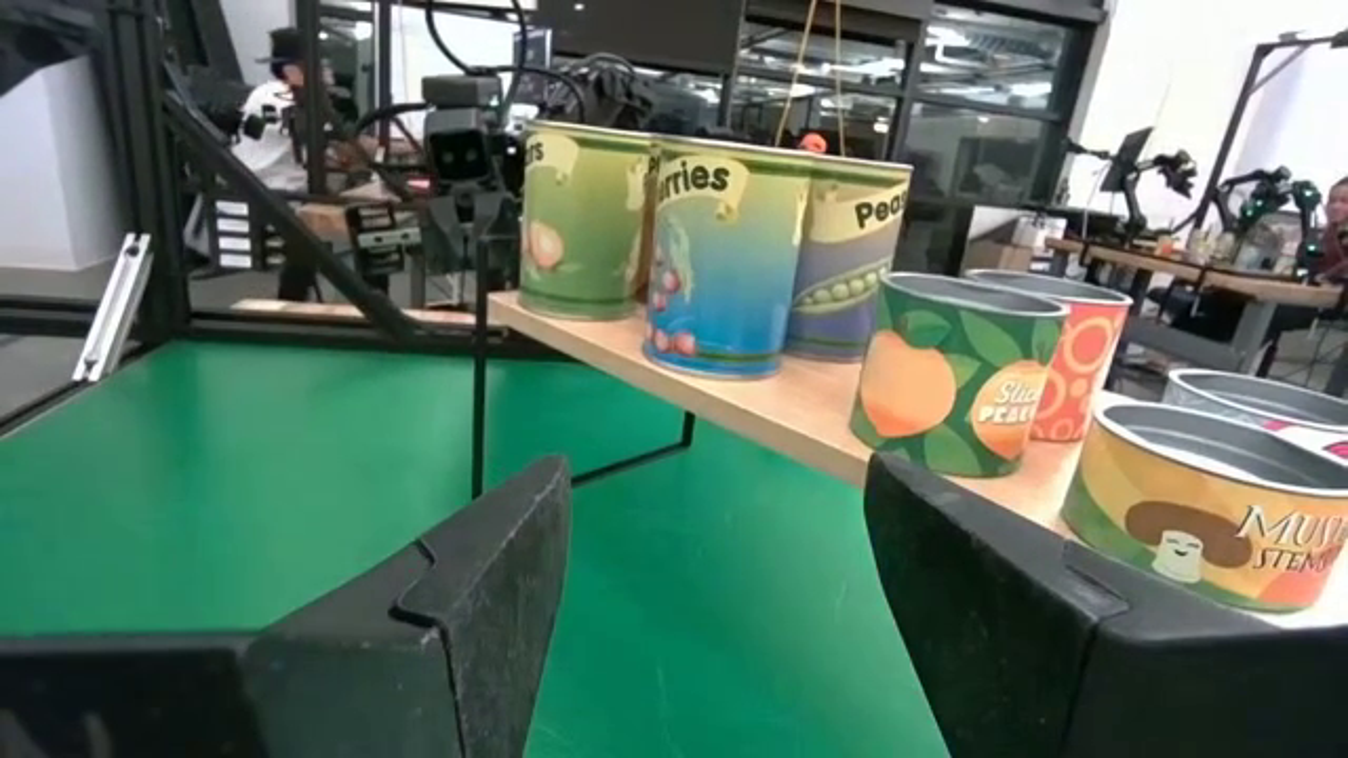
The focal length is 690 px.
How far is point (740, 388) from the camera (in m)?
0.299
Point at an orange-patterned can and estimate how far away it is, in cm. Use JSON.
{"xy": [1098, 306], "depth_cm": 26.2}
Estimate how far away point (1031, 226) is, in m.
4.864
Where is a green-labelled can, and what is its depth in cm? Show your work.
Pixel: (586, 161)
Opposite edges: (573, 316), (591, 127)
Size in the image = sqrt((591 - 573)**2 + (316 - 127)**2) = 190 px
True size ~ 9.8 cm
Depth = focal length * true size / size in the image = 690 * 9.8 / 190 = 35.6 cm
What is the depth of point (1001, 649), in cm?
7.4
